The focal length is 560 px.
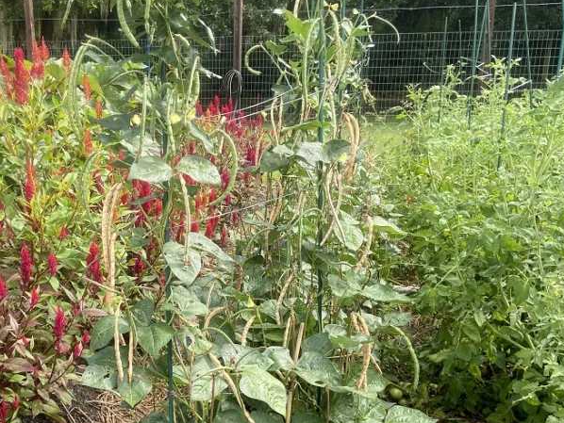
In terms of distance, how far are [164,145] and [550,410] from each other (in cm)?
129

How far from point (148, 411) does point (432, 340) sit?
110 cm

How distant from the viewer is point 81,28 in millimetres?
17670

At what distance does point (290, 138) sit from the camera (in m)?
1.39

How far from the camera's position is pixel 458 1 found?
694 inches

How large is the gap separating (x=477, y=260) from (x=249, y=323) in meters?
1.10

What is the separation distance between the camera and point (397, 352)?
2.08m

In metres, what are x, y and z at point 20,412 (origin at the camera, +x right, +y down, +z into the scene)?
(-0.80, 0.61, 1.65)

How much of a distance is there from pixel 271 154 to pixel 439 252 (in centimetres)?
116

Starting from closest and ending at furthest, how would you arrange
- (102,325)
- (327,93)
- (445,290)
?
(102,325), (327,93), (445,290)

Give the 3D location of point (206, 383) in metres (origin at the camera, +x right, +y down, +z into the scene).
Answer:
(-0.15, 0.34, 1.08)

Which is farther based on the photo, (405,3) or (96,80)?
(405,3)

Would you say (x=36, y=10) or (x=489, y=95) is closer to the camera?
(x=489, y=95)

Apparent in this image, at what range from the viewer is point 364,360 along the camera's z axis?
1.19 m

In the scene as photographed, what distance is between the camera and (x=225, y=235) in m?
2.67

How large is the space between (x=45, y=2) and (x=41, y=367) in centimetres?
1539

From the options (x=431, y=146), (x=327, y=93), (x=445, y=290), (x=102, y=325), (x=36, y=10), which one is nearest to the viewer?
(x=102, y=325)

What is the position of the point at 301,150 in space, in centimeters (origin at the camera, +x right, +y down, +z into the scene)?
(4, -13, 121)

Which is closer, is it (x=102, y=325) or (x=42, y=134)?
(x=102, y=325)

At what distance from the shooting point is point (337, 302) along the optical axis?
150 centimetres

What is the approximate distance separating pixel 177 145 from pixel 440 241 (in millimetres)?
1293

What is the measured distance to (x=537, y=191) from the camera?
1728 millimetres

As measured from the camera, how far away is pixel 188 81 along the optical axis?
43.5 inches
